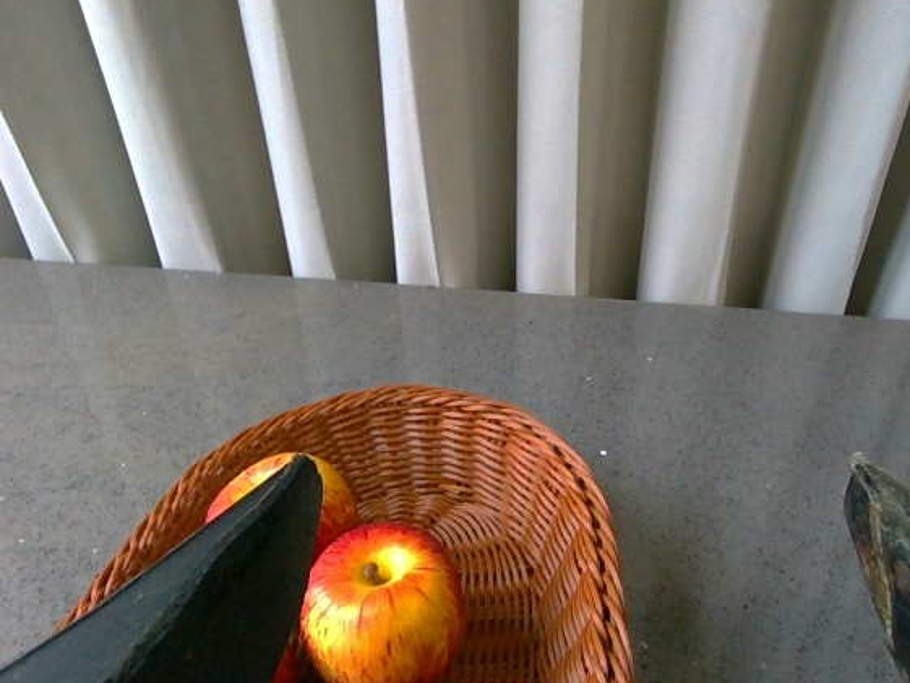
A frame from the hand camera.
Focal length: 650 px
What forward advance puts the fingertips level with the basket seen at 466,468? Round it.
23 cm.
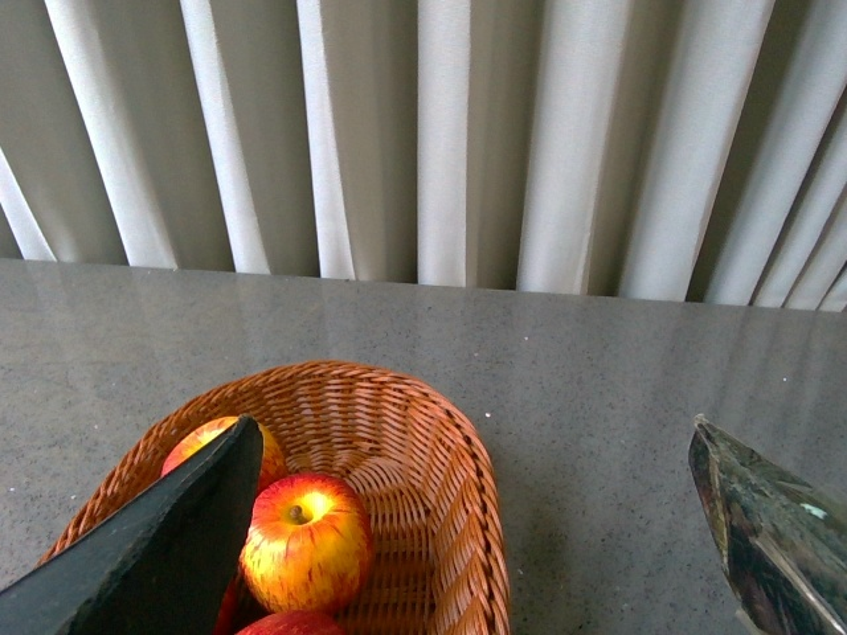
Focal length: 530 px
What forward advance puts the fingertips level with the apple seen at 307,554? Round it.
9 cm.
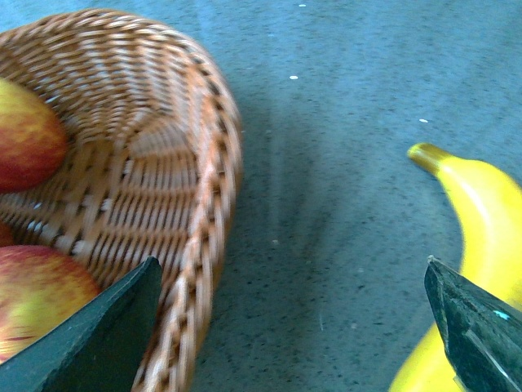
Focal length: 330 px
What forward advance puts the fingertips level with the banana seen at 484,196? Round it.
10 cm.
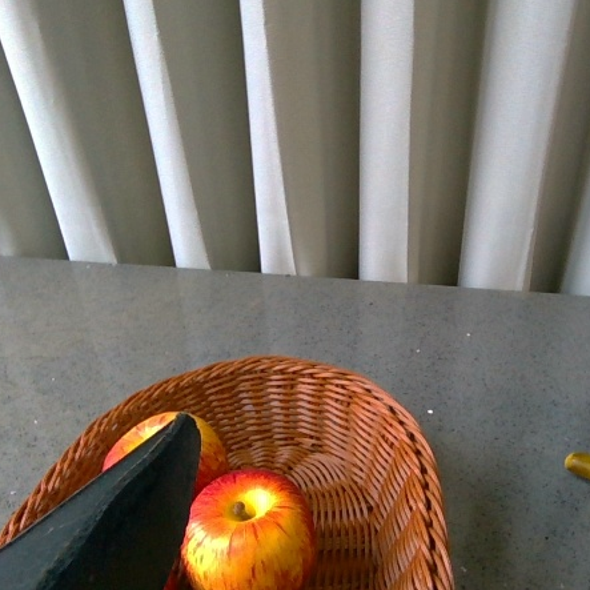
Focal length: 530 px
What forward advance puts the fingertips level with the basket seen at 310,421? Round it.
24 cm.
